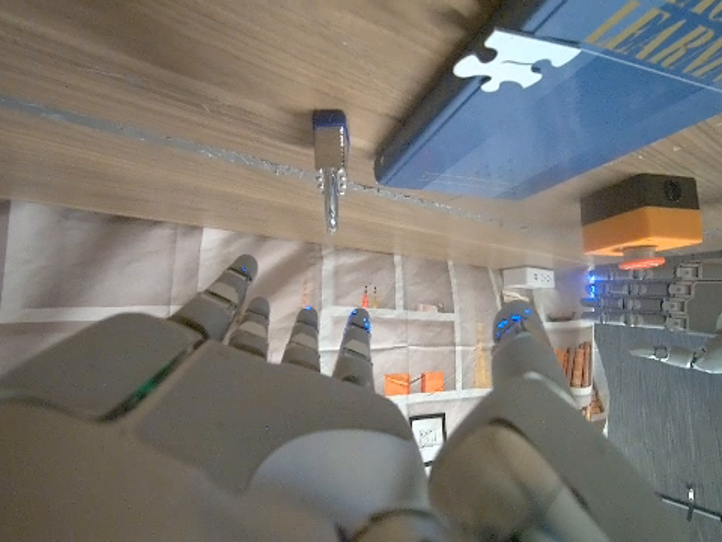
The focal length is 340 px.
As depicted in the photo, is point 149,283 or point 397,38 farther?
point 149,283

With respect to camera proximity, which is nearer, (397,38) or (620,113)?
(397,38)

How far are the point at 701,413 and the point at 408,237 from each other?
5.807 feet

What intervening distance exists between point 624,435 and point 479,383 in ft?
4.83

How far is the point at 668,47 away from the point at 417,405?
646 mm

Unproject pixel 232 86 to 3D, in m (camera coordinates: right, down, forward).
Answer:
(-0.082, -0.108, 0.215)

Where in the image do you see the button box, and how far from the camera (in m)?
(640, 216), 0.356 m

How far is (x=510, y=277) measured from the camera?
925mm

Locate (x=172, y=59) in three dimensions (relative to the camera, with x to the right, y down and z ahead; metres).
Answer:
(-0.108, -0.111, 0.191)

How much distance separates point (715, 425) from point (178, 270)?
210.7cm

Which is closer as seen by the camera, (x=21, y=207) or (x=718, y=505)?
(x=21, y=207)

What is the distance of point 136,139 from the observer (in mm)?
272

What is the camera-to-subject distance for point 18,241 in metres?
0.41

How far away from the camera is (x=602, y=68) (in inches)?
6.94

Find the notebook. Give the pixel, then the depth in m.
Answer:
[612, 104], 0.206 m

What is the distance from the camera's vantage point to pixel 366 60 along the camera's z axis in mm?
197

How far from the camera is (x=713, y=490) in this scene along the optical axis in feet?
4.80

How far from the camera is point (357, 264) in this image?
673mm

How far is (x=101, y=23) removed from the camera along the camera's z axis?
167mm
